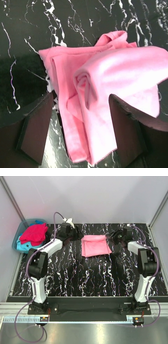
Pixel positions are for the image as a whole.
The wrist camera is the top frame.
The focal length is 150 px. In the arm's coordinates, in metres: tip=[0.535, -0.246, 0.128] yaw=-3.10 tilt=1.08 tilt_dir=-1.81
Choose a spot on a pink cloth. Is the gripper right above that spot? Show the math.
Pink cloth: pixel (112, 78)
Spot straight below the gripper: (51, 98)
Error right in the picture ~ 0.055 m
Error up in the picture ~ 0.027 m
Picture right, in the arm's axes = (cos(yaw), sin(yaw)) = (cos(-3.10), sin(-3.10)) = (-0.999, -0.042)
Picture up, in the arm's axes = (-sin(yaw), cos(yaw)) = (0.042, -0.999)
Move = error right * picture right + error up * picture up = 0.055 * (-0.999, -0.042) + 0.027 * (0.042, -0.999) = (-0.054, -0.029) m
Target = tip + move = (0.535, -0.246) + (-0.054, -0.029) = (0.481, -0.275) m
Distance to move = sqrt((-0.054)**2 + (-0.029)**2) = 0.061 m
Lined up (within 0.02 m)? 0.061 >= 0.02, so no
